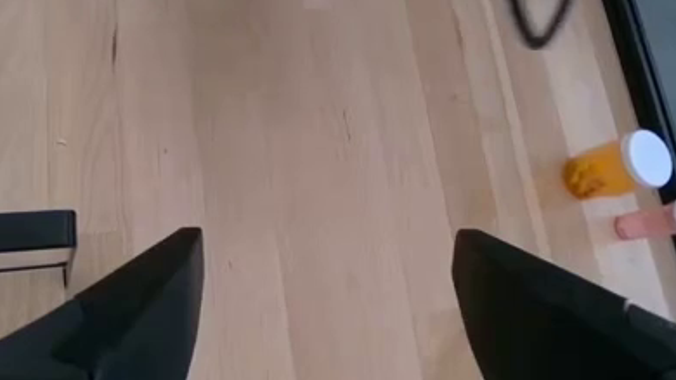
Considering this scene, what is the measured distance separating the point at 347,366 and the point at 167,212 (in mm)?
156

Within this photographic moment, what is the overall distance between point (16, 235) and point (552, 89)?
48.5cm

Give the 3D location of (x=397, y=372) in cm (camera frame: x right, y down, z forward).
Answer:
(3.9, 12.3, 39.5)

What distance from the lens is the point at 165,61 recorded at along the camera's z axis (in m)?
0.371

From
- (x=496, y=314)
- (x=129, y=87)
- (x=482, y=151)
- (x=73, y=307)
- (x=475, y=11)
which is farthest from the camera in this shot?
(x=475, y=11)

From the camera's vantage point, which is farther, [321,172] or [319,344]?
[321,172]

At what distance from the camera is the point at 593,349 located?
7.2cm

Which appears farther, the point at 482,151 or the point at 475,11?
the point at 475,11

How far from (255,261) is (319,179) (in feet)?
0.250

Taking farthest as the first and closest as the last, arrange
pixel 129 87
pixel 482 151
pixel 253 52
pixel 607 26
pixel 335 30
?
pixel 607 26 > pixel 482 151 > pixel 335 30 > pixel 253 52 > pixel 129 87

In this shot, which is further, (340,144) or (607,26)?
(607,26)

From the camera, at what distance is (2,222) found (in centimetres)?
14.9

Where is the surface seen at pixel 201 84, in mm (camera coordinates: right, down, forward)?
(-94, -73, 379)

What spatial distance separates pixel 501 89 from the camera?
50.3 centimetres

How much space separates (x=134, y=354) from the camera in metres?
0.071

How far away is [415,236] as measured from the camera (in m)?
0.427

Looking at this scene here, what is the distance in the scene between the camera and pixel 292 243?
0.382 m

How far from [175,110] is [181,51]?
1.75 inches

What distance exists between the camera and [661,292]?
1.727ft

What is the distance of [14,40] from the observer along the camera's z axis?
1.080 ft

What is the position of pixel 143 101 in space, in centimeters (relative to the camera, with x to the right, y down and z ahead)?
(-12.9, -5.8, 35.8)

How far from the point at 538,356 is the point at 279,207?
12.18 inches

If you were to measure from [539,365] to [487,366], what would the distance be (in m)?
0.016
